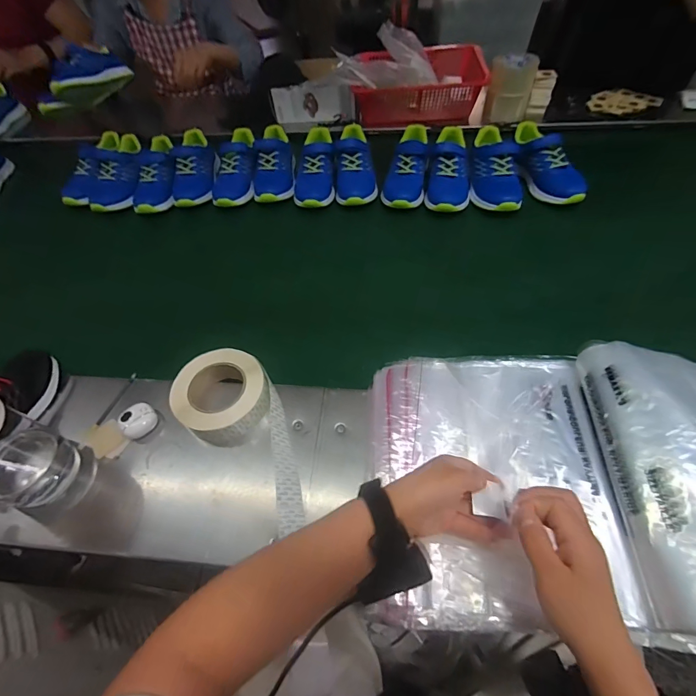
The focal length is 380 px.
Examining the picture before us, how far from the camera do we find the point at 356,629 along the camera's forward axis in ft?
1.590

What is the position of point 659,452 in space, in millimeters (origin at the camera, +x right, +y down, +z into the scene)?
(311, 104, 383)

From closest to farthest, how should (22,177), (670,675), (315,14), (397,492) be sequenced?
(397,492), (670,675), (22,177), (315,14)

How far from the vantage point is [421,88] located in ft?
3.099

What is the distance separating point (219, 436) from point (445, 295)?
590 mm

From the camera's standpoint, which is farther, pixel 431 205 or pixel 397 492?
pixel 431 205

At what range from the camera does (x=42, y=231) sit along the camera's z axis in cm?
112.2

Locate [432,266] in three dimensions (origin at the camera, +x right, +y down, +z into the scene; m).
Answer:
(0.195, -0.189, 0.887)

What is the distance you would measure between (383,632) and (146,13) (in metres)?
1.789

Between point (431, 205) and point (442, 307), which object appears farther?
point (442, 307)

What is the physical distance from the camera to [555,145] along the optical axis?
80.0 cm

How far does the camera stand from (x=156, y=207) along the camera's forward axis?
2.823 ft

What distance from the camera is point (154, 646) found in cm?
26.3

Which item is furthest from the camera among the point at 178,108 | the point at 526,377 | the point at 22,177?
the point at 178,108

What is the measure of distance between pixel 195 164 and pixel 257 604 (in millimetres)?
914

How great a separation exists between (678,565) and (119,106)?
1844 millimetres

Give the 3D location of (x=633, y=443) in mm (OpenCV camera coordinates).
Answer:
(295, 99, 397)

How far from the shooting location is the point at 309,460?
1.686 ft

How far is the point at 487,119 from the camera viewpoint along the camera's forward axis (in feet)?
3.347

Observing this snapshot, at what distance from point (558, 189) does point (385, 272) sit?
39.1cm

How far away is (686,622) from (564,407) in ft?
0.711

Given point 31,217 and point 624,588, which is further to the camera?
point 31,217

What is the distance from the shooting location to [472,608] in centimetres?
36.5
